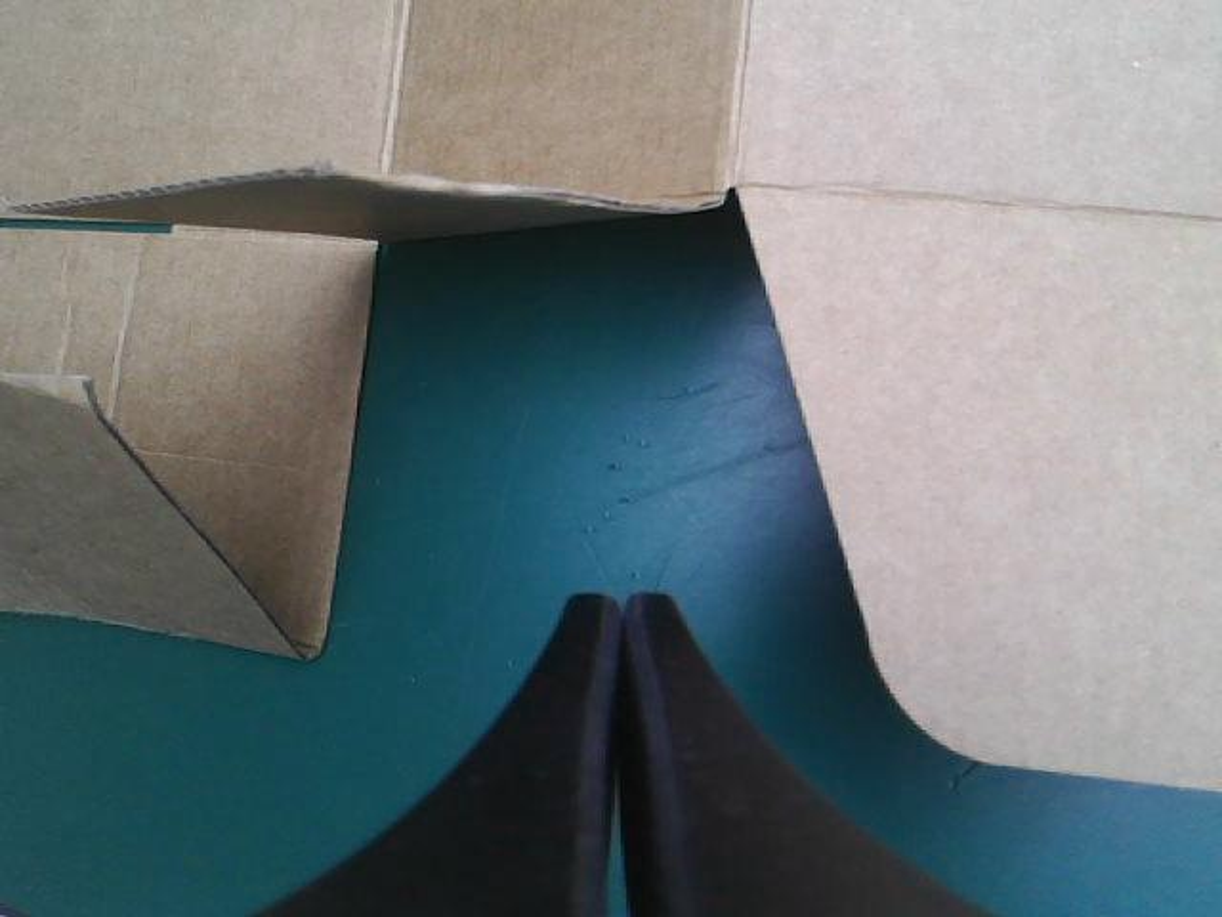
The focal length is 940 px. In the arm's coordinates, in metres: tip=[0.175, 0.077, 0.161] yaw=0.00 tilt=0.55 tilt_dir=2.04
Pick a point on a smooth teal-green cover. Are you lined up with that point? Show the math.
Smooth teal-green cover: at (583, 425)
Spot straight below the gripper: (728, 607)
Error right in the image ≈ -0.036 m
Error up in the image ≈ 0.043 m
Image right, in the arm's axes = (cos(yaw), sin(yaw)) = (cos(0.00), sin(0.00)) = (1.000, 0.000)
Image up, in the arm's axes = (-sin(yaw), cos(yaw)) = (0.000, 1.000)
Move = error right × image right + error up × image up = -0.036 × (1.000, 0.000) + 0.043 × (0.000, 1.000) = (-0.036, 0.043) m
Target = tip + move = (0.175, 0.077) + (-0.036, 0.043) = (0.139, 0.120) m
Distance to move = √((-0.036)² + 0.043²) = 0.056 m
Lined up (within 0.02 m)? 0.056 ≥ 0.02, so no
